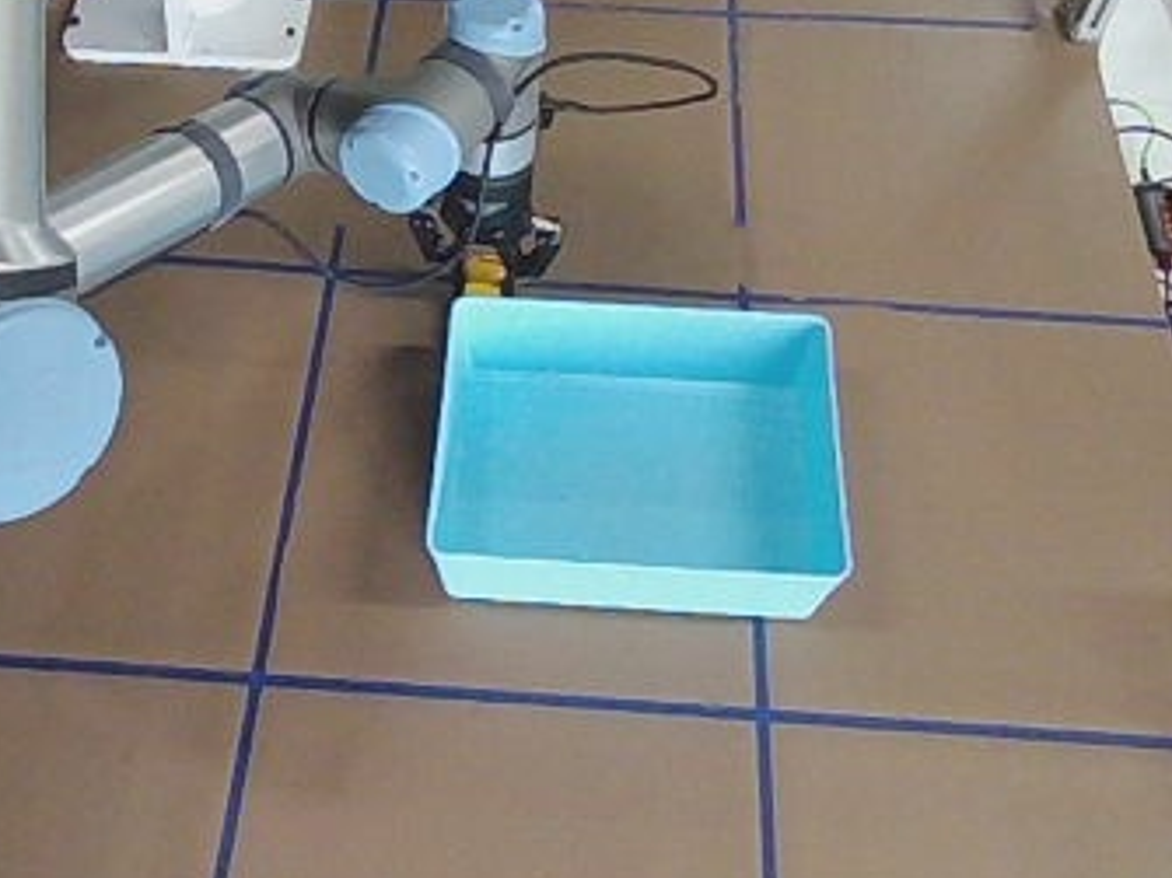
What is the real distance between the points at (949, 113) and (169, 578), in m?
0.926
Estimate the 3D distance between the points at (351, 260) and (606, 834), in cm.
58.0
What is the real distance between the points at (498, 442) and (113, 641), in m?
0.358
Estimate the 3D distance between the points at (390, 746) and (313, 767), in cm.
6.0
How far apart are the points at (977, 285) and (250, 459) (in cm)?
70.9
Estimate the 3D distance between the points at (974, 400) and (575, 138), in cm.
47.5
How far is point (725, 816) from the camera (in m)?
0.962
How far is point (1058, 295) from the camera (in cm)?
123.9
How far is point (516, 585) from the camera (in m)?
1.037
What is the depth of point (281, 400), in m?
1.172
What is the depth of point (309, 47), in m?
1.431
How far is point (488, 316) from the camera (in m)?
1.131
